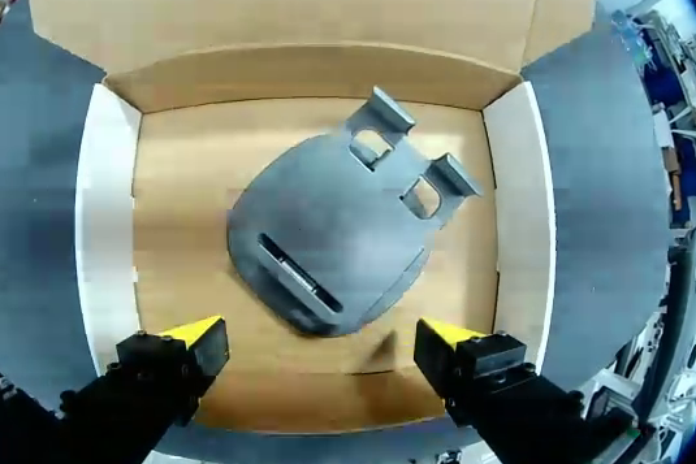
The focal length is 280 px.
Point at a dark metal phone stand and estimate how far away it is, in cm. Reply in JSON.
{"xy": [333, 237], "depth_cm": 9.7}
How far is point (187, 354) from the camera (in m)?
0.07
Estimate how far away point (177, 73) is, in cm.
9.4
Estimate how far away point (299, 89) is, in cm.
11.2
